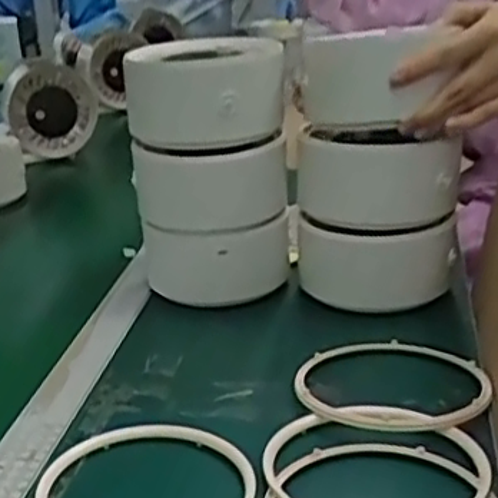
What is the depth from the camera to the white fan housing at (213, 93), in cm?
74.8
